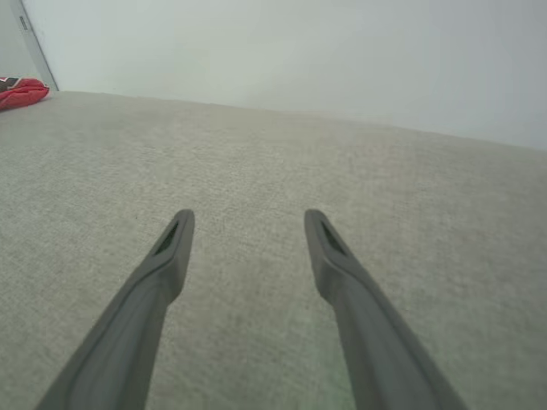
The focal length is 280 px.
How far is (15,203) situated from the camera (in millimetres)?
168

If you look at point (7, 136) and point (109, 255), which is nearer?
point (109, 255)

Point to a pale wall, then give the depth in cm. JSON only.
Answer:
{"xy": [280, 51], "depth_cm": 47.2}

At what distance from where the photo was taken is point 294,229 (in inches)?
6.03

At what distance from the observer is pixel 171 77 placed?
0.58 meters

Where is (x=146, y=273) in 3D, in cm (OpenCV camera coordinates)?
(-3.6, 2.0, 7.7)

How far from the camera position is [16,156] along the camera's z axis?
0.22 meters

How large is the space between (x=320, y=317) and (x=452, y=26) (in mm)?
441

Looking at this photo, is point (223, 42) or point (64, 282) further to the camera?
point (223, 42)

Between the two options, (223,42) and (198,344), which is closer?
(198,344)

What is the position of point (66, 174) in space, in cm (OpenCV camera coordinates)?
(-15.8, -2.3, 19.6)

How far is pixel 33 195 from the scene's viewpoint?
6.89 inches

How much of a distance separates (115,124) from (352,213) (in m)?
0.26

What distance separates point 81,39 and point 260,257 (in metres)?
0.80

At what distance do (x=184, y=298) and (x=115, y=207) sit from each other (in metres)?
0.09

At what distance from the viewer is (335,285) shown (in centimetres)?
8.2

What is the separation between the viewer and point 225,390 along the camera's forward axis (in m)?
0.09

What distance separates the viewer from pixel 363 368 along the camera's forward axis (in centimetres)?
6.4
